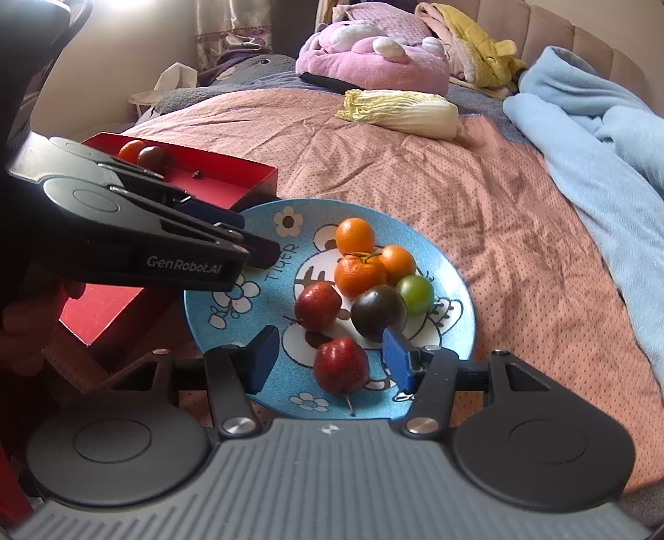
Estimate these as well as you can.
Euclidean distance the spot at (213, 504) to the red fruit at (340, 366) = 13 centimeters
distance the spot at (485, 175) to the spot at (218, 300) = 37 centimeters
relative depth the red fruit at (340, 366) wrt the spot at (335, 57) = -43 centimeters
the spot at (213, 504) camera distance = 3 centimeters
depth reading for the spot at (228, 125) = 44 centimeters
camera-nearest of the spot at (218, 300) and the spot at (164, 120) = The spot at (218, 300)
